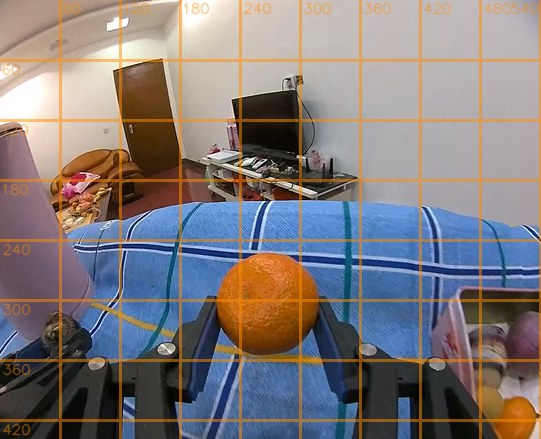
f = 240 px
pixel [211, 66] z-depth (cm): 232
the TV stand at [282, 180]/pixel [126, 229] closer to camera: pixel [126, 229]
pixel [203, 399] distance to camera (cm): 13
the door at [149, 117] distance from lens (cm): 360
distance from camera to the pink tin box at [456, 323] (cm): 11
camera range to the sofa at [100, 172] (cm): 281
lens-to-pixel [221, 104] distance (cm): 245
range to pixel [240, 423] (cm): 11
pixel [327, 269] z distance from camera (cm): 19
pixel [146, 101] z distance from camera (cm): 347
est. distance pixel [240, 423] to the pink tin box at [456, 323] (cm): 15
